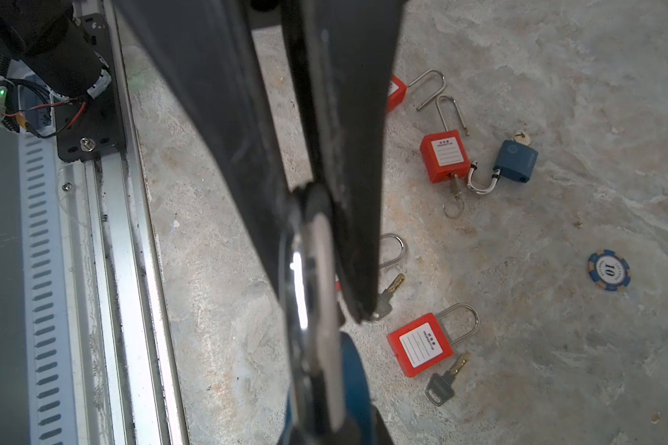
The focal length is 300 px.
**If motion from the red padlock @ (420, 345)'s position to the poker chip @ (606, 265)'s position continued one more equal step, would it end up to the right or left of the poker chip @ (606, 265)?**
Right

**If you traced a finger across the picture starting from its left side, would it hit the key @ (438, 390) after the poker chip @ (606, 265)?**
No

